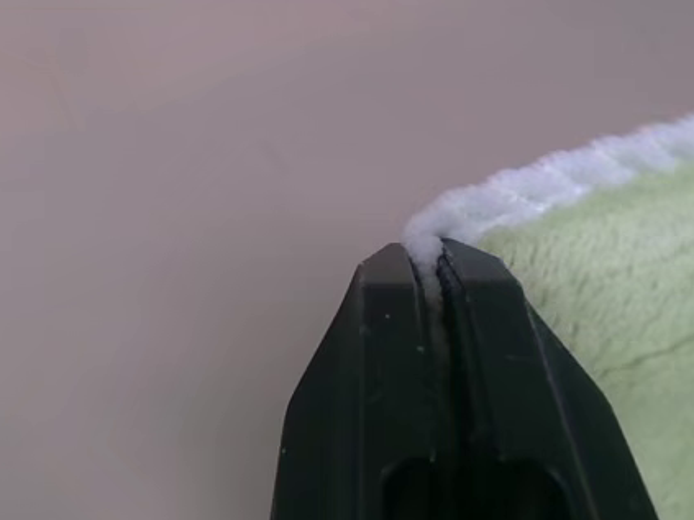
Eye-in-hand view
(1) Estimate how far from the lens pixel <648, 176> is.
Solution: roughly 0.104 m
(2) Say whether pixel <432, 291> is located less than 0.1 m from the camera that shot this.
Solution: yes
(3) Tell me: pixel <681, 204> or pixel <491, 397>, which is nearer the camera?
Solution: pixel <491, 397>
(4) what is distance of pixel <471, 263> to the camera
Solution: roughly 0.084 m
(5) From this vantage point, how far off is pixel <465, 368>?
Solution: roughly 0.067 m
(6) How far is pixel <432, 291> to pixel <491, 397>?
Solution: roughly 0.021 m
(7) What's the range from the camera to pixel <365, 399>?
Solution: roughly 0.063 m
